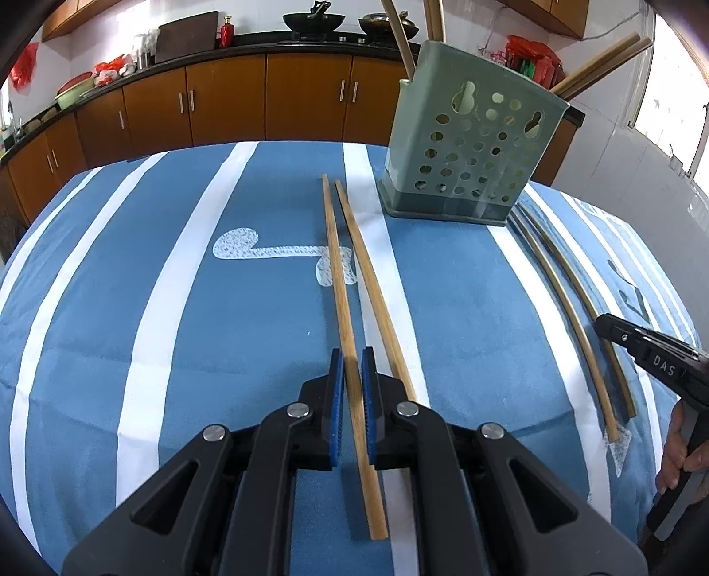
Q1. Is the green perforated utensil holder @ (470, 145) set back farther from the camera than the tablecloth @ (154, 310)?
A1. Yes

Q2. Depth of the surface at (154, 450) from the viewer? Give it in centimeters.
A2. Roughly 8.6 centimeters.

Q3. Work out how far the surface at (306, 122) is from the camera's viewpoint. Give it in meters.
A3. 1.120 meters or so.

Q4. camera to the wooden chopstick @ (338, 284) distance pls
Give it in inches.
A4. Depth: 6.4 inches.

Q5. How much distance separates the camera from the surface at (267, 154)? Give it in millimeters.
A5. Its depth is about 269 millimeters.

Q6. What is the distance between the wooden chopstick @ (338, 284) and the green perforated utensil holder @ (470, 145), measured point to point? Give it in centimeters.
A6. 14.3 centimeters

